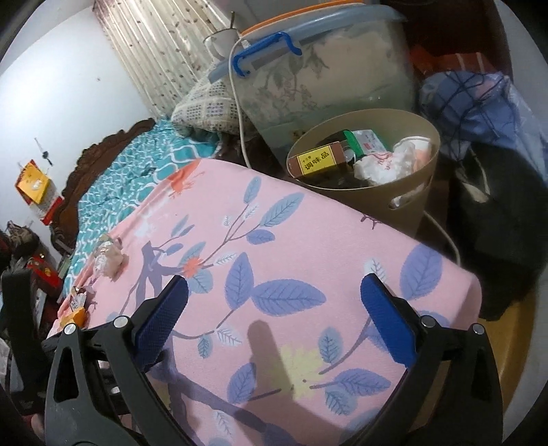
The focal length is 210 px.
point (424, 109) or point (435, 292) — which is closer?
point (435, 292)

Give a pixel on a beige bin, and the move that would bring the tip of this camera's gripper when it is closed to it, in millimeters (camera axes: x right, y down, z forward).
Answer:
(404, 192), offset (133, -64, 56)

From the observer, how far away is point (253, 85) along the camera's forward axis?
409mm

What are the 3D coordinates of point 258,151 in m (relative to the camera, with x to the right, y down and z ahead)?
(-0.048, -0.210, 0.626)

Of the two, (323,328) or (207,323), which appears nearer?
(323,328)

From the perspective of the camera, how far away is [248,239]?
0.194m

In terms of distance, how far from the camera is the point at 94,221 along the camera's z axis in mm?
939

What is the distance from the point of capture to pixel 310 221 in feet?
0.546

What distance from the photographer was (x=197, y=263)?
0.672ft

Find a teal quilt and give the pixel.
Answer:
(116, 185)

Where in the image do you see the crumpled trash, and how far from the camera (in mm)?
(110, 259), 283 mm

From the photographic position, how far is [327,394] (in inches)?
3.09

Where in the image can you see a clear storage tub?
[325,72]

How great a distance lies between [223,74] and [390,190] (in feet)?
1.418

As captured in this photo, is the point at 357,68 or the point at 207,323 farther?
the point at 357,68

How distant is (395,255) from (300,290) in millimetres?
65

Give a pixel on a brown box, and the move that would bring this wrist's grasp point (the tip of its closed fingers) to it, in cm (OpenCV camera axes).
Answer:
[317, 160], offset (4.4, -9.8, 8.0)

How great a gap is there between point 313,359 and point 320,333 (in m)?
0.016

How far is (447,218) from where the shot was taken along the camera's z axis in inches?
12.48

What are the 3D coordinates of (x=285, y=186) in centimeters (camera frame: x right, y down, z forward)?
(1.2, -3.4, 21.3)

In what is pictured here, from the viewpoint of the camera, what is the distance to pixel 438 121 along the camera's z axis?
1.243 feet

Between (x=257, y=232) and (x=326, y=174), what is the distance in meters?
0.097
